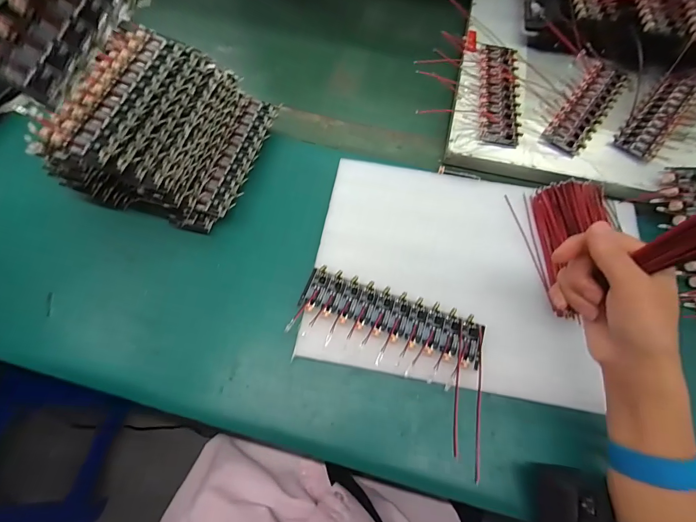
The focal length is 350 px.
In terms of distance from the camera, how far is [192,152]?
1.133ft

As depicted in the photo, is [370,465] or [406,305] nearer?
[370,465]

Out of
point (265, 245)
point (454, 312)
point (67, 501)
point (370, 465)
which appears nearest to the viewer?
point (370, 465)

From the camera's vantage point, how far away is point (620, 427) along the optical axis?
9.46 inches

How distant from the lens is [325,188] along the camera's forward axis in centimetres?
38.2

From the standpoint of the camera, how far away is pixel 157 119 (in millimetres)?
336

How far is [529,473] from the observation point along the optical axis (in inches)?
10.67

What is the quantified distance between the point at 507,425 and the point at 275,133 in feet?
1.230

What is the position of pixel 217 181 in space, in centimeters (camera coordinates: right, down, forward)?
(-13.7, -8.3, 36.7)

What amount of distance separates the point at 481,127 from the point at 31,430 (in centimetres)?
116.1

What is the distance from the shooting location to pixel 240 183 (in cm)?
37.0

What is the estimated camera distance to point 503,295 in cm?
33.9

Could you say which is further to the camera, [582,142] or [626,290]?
[582,142]

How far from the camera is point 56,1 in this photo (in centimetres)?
19.2

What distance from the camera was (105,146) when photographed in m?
0.304

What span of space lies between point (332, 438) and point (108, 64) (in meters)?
0.396

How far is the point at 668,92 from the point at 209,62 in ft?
1.790

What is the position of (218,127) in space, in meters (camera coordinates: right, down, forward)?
(-0.139, -0.142, 0.376)

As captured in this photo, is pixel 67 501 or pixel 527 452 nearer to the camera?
pixel 527 452

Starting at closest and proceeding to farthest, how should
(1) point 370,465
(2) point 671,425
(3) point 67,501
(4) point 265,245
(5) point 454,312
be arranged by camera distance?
1. (2) point 671,425
2. (1) point 370,465
3. (5) point 454,312
4. (4) point 265,245
5. (3) point 67,501

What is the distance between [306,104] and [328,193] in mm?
149

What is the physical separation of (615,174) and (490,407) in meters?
0.287

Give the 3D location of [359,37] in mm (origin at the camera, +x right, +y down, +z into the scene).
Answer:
(17, -337, 531)
